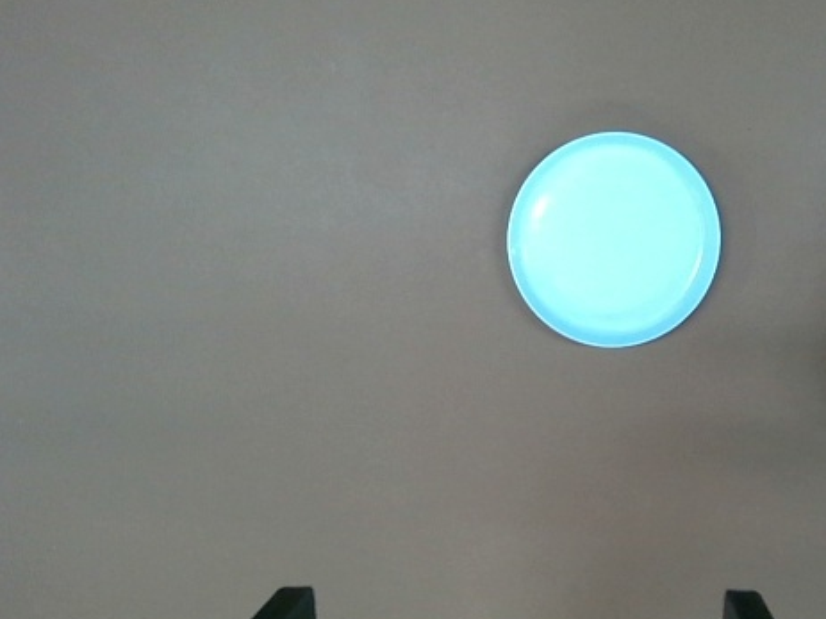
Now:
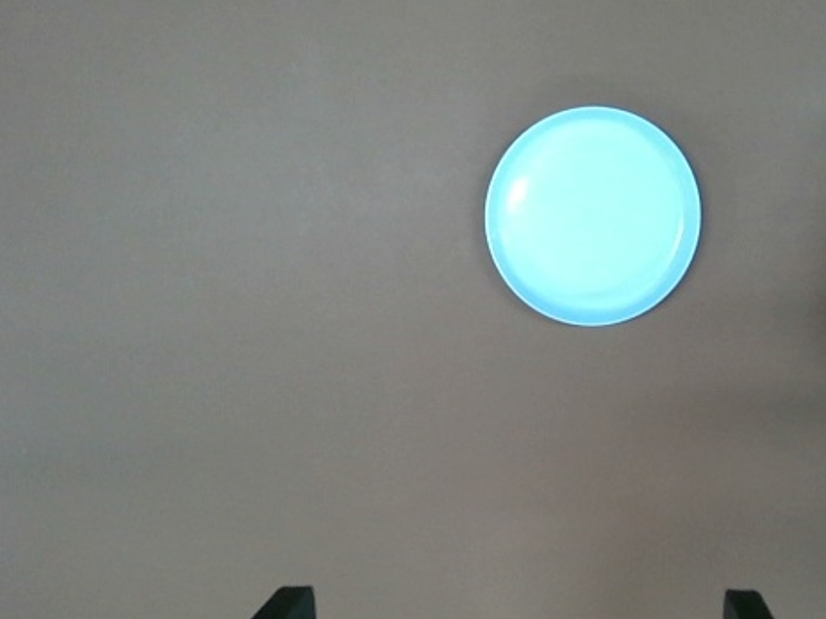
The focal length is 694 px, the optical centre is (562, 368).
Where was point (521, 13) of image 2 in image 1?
[562, 35]
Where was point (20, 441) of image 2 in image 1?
[20, 410]
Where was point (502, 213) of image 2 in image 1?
[524, 228]
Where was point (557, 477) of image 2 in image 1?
[554, 493]
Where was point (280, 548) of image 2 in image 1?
[270, 540]
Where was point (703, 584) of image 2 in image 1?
[688, 609]
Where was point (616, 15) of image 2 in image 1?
[654, 45]
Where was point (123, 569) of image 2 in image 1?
[110, 548]
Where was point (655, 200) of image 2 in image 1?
[676, 229]
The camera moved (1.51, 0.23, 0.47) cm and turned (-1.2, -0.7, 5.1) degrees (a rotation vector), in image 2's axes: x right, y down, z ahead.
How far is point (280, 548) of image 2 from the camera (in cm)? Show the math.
Same point in image 1: (270, 540)
Lens distortion: small
Corrected for the turn = (270, 540) rotated by (1.2, 0.7, -5.1) degrees = (297, 548)
Shift in x = 297 − 280 = 17 px
Pixels from centre = 297 − 562 = -265 px
Depth = (focal length × move right − pixels from centre × move ahead) ÷ shift = (694 × 1.51 − (-265) × 0.47) ÷ 17 = (1047.94 − (-124.55)) ÷ 17 = 1172.49 ÷ 17 = 69.0 cm
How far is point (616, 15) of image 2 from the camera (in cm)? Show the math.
Same point in image 1: (654, 45)
Lens distortion: small
Corrected for the turn = (654, 45) rotated by (1.2, 0.7, -5.1) degrees = (634, 19)
Shift in x = 634 − 616 = 18 px
Pixels from centre = 634 − 562 = 72 px
Depth = (focal length × move right − pixels from centre × move ahead) ÷ shift = (694 × 1.51 − 72 × 0.47) ÷ 18 = (1047.94 − 33.84) ÷ 18 = 1014.1 ÷ 18 = 56.3 cm
